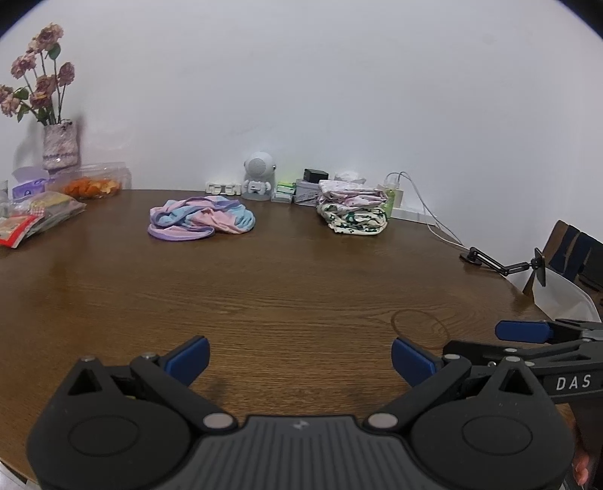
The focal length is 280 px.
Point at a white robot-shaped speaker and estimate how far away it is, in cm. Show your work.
Position in the image: (260, 167)
Edges: (245, 174), (272, 177)
Span in the image = √((272 − 245)² + (177 − 174)²) = 27 px
Actual span ≈ 7.4 cm
Distance = focal length × actual span ÷ span in the image = 280 × 7.4 ÷ 27 = 76.7 cm
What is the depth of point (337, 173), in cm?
78.8
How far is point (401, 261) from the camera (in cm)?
49.3
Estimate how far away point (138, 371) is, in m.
0.079
